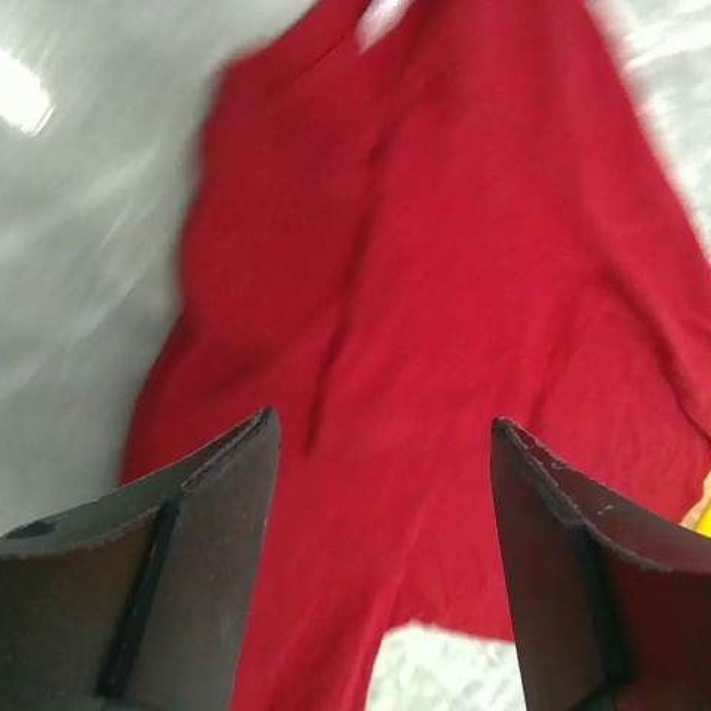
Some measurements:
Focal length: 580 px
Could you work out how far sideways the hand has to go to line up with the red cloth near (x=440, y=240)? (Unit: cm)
Right by 2.1 cm

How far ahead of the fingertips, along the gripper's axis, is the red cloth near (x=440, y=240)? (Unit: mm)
About 148 mm

